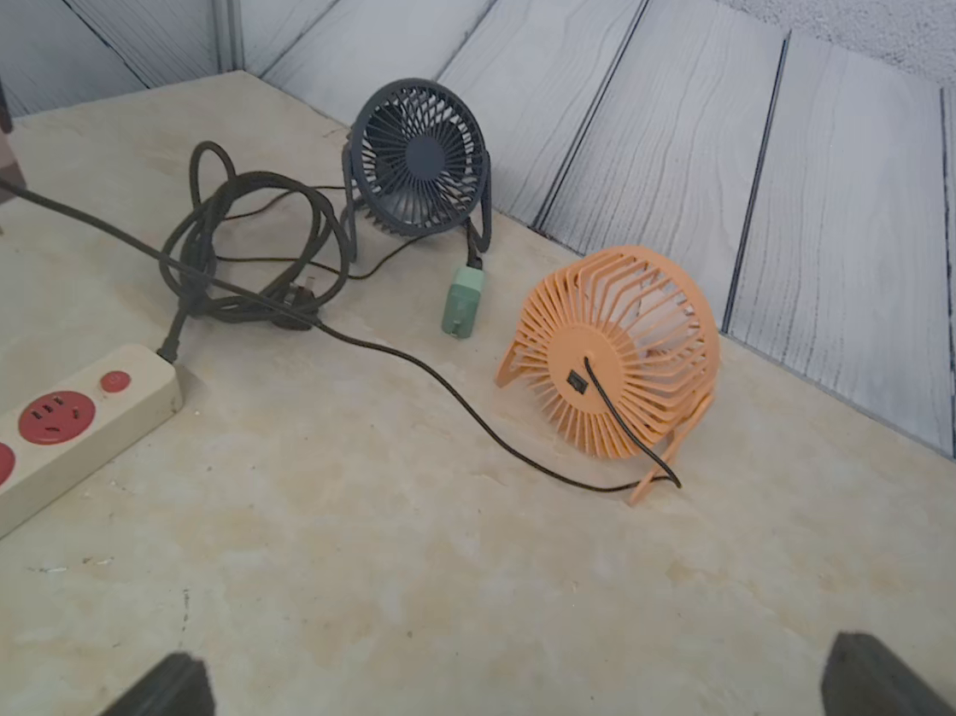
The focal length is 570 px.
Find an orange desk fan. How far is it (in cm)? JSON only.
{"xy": [617, 337], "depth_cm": 37.1}
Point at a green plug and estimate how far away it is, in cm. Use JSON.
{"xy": [468, 281], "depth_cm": 47.0}
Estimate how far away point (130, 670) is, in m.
0.28
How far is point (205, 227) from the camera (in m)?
0.45
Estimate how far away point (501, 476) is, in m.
0.39
